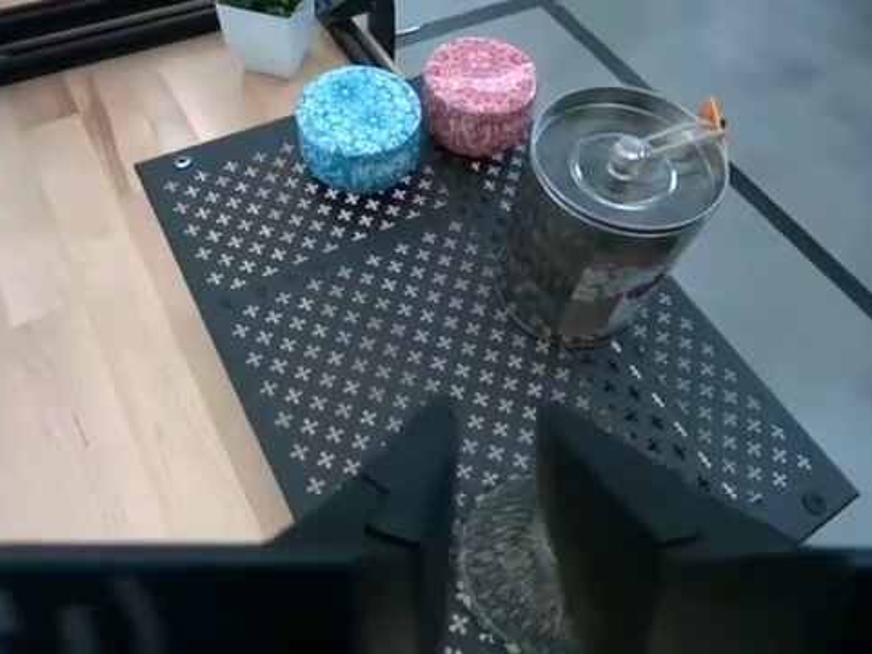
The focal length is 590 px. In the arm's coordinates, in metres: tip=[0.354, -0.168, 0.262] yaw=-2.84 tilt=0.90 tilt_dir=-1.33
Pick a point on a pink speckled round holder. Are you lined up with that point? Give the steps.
Pink speckled round holder: at (478, 93)
Going straight down, the gripper lands at: (427, 600)
Error right in the picture ≈ 0.013 m
Error up in the picture ≈ 0.217 m
Picture right, in the arm's axes = (cos(yaw), sin(yaw)) = (cos(-2.84), sin(-2.84)) = (-0.955, -0.297)
Picture up, in the arm's axes = (-sin(yaw), cos(yaw)) = (0.297, -0.955)
Move = error right * picture right + error up * picture up = 0.013 * (-0.955, -0.297) + 0.217 * (0.297, -0.955) = (0.052, -0.211) m
Target = tip + move = (0.354, -0.168) + (0.052, -0.211) = (0.406, -0.379) m
Distance to move = sqrt(0.052^2 + (-0.211)^2) = 0.217 m
Lined up (within 0.02 m)? 0.217 >= 0.02, so no
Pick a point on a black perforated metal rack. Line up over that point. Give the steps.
Black perforated metal rack: at (362, 326)
Going straight down, the gripper lands at: (427, 600)
Error right in the picture ≈ -0.040 m
Error up in the picture ≈ 0.101 m
Picture right, in the arm's axes = (cos(yaw), sin(yaw)) = (cos(-2.84), sin(-2.84)) = (-0.955, -0.297)
Picture up, in the arm's axes = (-sin(yaw), cos(yaw)) = (0.297, -0.955)
Move = error right * picture right + error up * picture up = -0.040 * (-0.955, -0.297) + 0.101 * (0.297, -0.955) = (0.068, -0.085) m
Target = tip + move = (0.354, -0.168) + (0.068, -0.085) = (0.422, -0.253) m
Distance to move = sqrt(0.068^2 + (-0.085)^2) = 0.109 m
Lined up already (within 0.02 m)? 0.109 >= 0.02, so no
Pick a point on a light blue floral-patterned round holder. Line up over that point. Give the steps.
Light blue floral-patterned round holder: at (358, 109)
Going straight down, the gripper lands at: (427, 600)
Error right in the picture ≈ -0.047 m
Error up in the picture ≈ 0.199 m
Picture right, in the arm's axes = (cos(yaw), sin(yaw)) = (cos(-2.84), sin(-2.84)) = (-0.955, -0.297)
Picture up, in the arm's axes = (-sin(yaw), cos(yaw)) = (0.297, -0.955)
Move = error right * picture right + error up * picture up = -0.047 * (-0.955, -0.297) + 0.199 * (0.297, -0.955) = (0.104, -0.176) m
Target = tip + move = (0.354, -0.168) + (0.104, -0.176) = (0.458, -0.344) m
Distance to move = sqrt(0.104^2 + (-0.176)^2) = 0.204 m
Lined up already (within 0.02 m)? 0.204 >= 0.02, so no
